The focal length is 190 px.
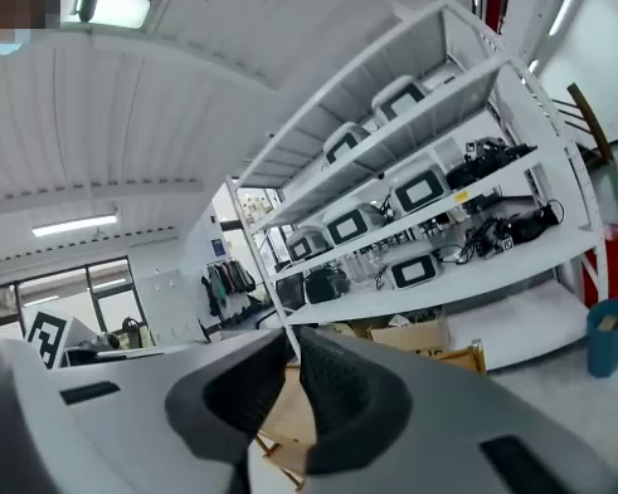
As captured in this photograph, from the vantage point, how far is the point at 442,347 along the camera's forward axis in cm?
84.3

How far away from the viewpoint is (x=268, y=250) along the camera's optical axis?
244.44 inches

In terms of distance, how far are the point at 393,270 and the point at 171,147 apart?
2635 millimetres

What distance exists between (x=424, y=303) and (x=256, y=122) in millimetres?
2355

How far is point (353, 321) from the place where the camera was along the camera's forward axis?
48.35 inches

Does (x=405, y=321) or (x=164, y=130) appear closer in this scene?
(x=405, y=321)

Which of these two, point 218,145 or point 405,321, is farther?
point 218,145

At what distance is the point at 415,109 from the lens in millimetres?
682

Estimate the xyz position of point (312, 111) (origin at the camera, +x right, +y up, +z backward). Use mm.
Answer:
(36, 852, -1039)

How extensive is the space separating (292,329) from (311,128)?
5.089 feet

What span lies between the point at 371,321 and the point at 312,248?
2.226 feet

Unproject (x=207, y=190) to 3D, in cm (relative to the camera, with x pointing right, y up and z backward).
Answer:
(-167.5, 93.1, -280.5)

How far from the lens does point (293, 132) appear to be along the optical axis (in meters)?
1.185

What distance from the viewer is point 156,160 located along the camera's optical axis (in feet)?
6.033

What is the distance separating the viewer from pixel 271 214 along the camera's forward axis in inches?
52.17

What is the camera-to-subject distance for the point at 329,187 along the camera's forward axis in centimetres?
134.1

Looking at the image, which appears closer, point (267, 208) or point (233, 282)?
point (267, 208)

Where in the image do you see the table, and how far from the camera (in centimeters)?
(281, 415), 42.4 centimeters
